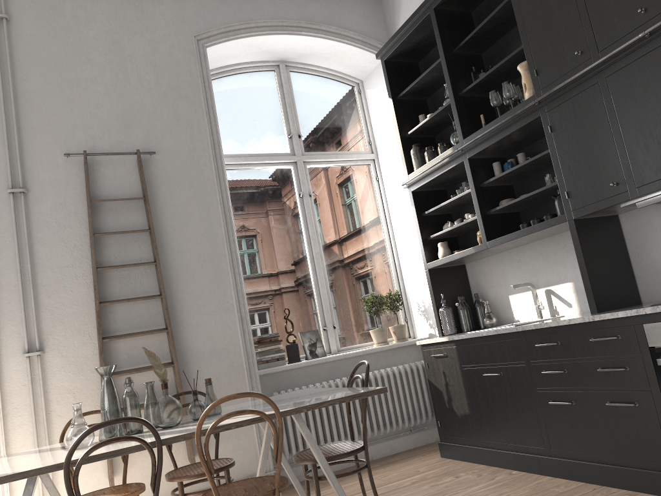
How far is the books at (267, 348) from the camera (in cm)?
494.7
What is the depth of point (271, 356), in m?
4.92
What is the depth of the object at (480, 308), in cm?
483.7
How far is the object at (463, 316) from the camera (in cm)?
479.3
